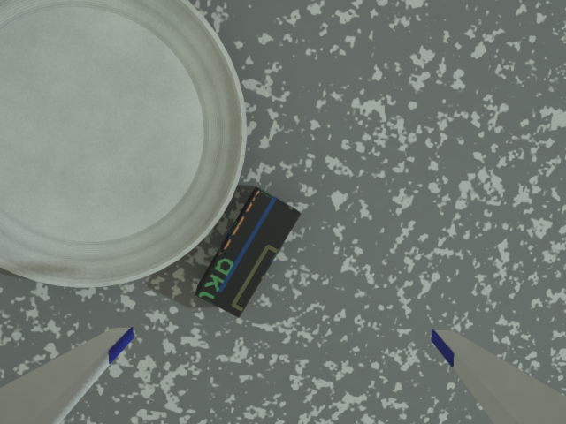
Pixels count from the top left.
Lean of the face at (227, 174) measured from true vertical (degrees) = 62
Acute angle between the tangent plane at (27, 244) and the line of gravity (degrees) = 69
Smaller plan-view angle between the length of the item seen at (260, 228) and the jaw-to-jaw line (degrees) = 59
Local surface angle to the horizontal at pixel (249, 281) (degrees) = 0
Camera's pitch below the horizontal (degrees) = 80
